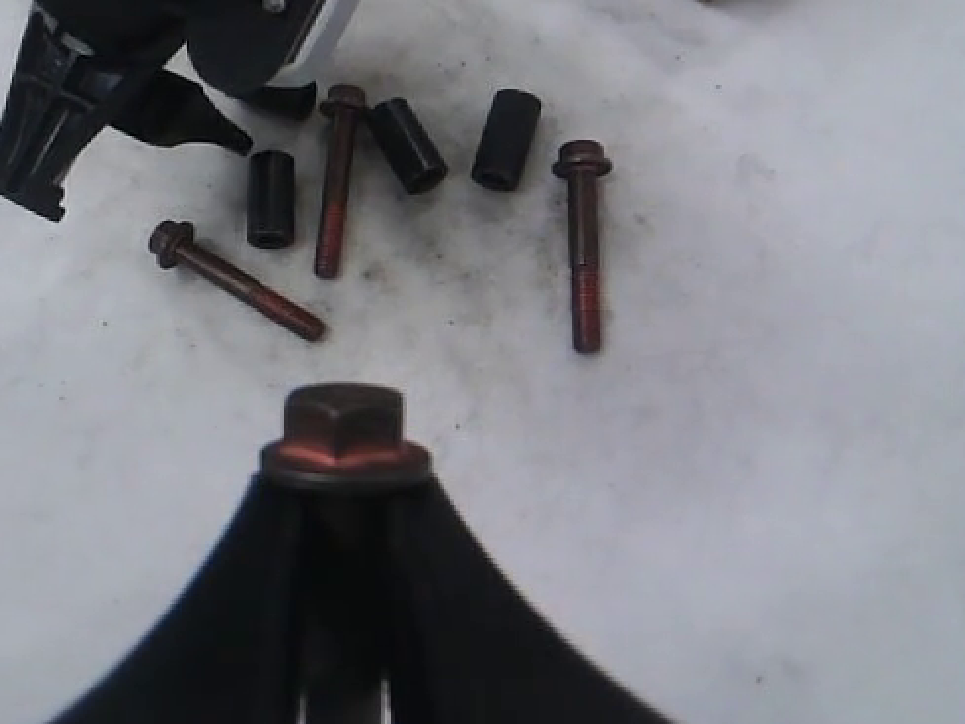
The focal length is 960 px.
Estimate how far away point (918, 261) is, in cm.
32.0
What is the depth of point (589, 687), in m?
0.07
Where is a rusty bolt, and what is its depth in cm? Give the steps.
Position in the image: (346, 99)
Edge pixels: (336, 277), (344, 86)
Apparent size = sqrt((344 - 336)^2 + (277 - 86)^2) = 191 px
Physical size: about 7.3 cm
Distance = focal length * physical size / apparent size = 960 * 7.3 / 191 = 36.7 cm
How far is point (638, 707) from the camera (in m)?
0.07
